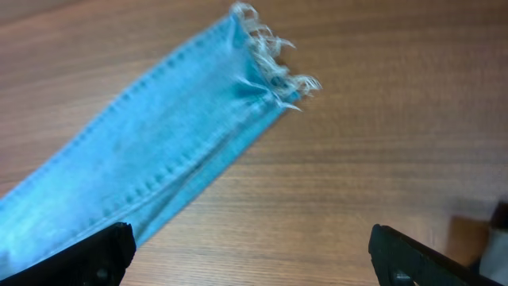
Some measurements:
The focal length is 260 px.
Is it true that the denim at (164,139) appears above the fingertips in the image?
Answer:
yes
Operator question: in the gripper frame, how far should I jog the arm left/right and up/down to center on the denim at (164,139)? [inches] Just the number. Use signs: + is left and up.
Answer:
4.1, -2.0
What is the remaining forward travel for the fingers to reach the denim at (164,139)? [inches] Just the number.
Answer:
8.0
